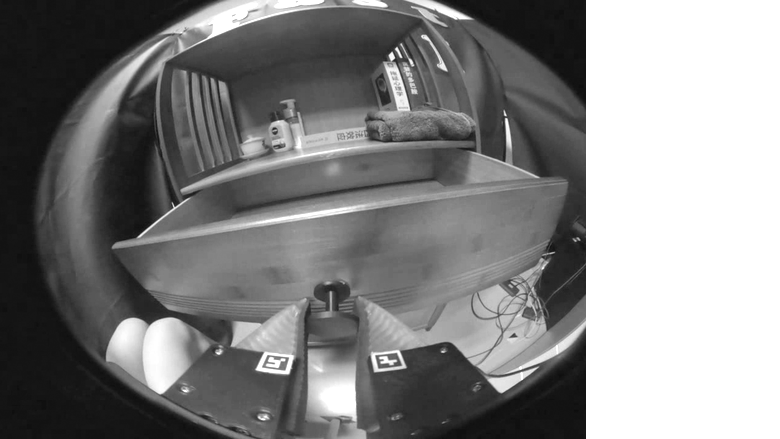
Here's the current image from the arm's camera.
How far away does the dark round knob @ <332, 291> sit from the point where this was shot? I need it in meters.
0.137m
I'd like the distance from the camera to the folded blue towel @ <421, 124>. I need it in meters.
0.216m
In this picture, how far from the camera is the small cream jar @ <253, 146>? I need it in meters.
0.531m
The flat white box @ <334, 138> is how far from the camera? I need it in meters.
0.425m
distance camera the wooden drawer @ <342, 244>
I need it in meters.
0.127m
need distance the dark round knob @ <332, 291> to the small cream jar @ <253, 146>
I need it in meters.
0.517m
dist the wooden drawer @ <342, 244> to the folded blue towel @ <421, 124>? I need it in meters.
0.252m
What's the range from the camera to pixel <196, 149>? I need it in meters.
0.398m
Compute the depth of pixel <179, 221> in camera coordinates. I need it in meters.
0.303m
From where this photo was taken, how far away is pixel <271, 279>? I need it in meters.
0.149m
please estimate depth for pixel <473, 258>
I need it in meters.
0.111m
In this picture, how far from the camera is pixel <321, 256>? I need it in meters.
0.133m
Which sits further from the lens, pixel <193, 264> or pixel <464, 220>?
Pixel <193, 264>
